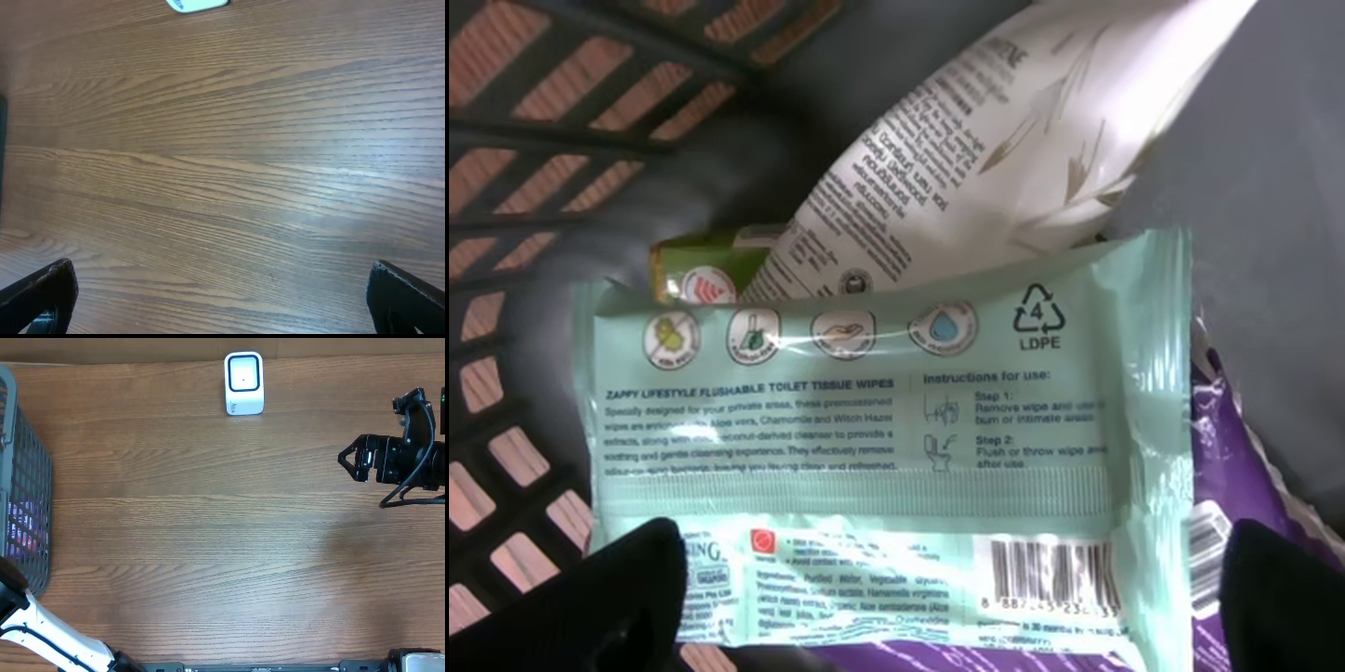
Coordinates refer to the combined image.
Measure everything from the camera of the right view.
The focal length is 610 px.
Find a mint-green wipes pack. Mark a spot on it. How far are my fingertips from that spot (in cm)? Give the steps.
Where the fingertips would meet: at (937, 555), depth ≈ 9.5 cm
Mint-green wipes pack: at (904, 431), depth ≈ 11.4 cm
Forward = object depth − fingertip depth = 11.4 − 9.5 = 1.9 cm
Right of the fingertips ≈ -0.6 cm
Down from the fingertips ≈ -1.7 cm
Total distance = √(forward² + right² + down²) = √(1.9² + (-0.6)² + (-1.7)²) = 2.6 cm
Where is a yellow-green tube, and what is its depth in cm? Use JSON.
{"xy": [707, 272], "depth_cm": 16.9}
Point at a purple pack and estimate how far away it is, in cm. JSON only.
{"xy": [1241, 469], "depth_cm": 12.5}
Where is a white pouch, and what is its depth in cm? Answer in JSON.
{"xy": [979, 150], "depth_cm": 12.4}
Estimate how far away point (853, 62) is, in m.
0.18
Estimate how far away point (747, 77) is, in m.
0.17
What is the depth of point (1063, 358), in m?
0.11
